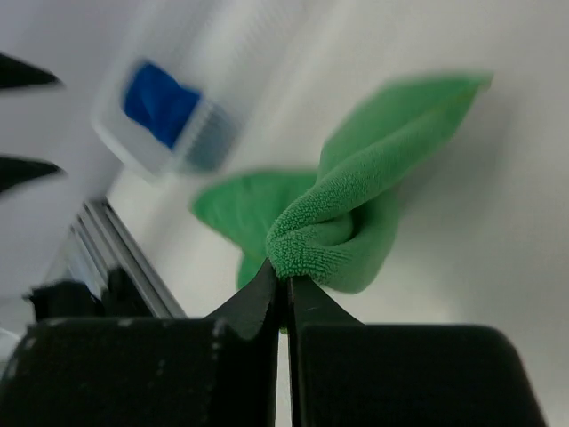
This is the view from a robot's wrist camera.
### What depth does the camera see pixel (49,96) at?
59 cm

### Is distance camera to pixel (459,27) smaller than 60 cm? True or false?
true

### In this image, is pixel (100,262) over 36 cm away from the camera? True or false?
true

